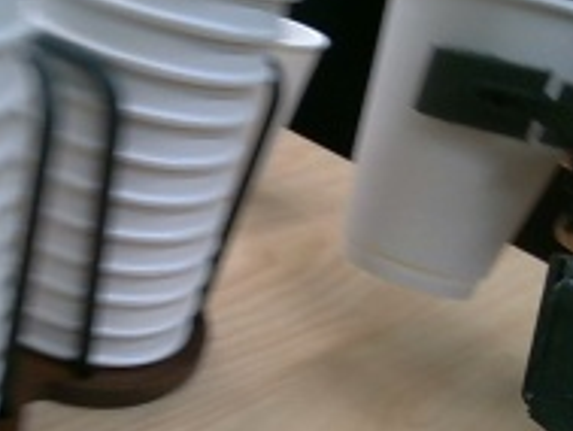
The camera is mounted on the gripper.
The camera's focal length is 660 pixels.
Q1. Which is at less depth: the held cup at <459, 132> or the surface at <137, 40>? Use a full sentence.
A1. Between the surface at <137, 40> and the held cup at <459, 132>, the nearer to the camera turns out to be the surface at <137, 40>.

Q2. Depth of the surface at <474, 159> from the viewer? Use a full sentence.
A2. Relative to the camera, the surface at <474, 159> sits at a depth of 25.5 cm.

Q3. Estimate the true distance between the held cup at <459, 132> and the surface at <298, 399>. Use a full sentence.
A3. The held cup at <459, 132> and the surface at <298, 399> are 12.5 cm apart.

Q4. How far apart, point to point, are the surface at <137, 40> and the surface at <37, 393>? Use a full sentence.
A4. The vector from the surface at <137, 40> to the surface at <37, 393> has a length of 13.1 cm.

